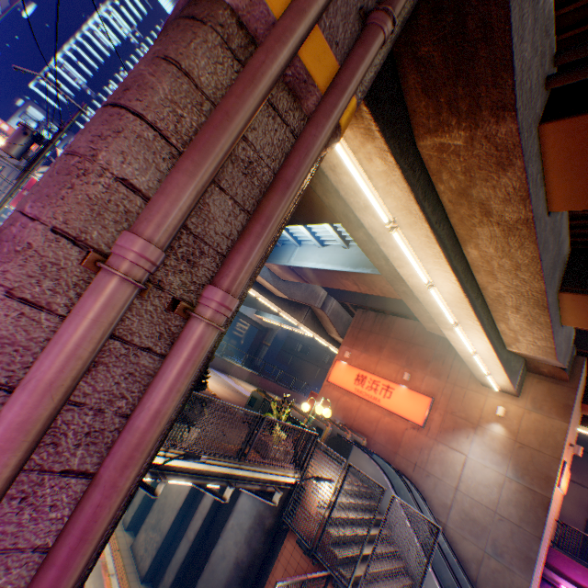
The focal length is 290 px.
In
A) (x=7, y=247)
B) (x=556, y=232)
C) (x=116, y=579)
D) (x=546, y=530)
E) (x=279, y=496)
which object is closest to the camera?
(x=7, y=247)

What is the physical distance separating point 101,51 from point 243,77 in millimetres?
85354

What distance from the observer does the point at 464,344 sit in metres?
10.7

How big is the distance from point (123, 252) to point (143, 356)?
77cm

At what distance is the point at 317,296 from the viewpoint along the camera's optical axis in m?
22.1

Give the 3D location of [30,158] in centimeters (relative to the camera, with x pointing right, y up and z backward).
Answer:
(-1284, 661, -1434)

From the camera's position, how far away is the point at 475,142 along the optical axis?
4.50 m

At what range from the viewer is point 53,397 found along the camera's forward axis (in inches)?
51.7

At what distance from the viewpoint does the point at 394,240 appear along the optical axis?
674 centimetres

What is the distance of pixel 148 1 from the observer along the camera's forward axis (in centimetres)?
6419

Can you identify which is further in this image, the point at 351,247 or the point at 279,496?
the point at 351,247

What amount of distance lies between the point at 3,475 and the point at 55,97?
81028 mm

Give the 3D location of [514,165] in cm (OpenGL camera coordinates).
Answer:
(341, 198, -453)

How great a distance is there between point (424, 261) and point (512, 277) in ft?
6.98

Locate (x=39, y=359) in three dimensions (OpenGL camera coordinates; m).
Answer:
(-1.14, -0.30, -1.32)

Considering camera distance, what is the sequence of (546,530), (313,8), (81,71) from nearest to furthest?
(313,8), (546,530), (81,71)

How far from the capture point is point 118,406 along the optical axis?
6.01 ft

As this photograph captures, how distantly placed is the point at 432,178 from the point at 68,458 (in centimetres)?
624

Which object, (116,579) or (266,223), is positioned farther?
(116,579)

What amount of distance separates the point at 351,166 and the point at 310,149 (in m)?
3.40

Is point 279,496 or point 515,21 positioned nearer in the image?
point 515,21

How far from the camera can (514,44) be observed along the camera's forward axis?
3537 mm

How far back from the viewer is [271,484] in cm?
840
